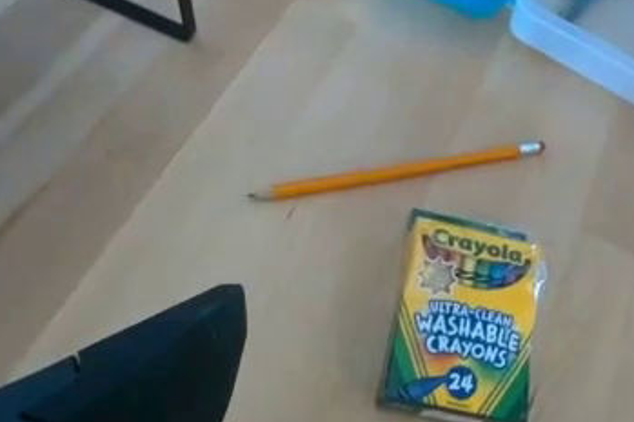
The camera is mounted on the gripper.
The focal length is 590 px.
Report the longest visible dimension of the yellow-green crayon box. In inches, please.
4.2 inches
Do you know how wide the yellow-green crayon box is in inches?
2.7 inches
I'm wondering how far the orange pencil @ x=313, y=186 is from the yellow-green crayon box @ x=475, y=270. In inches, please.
4.2 inches
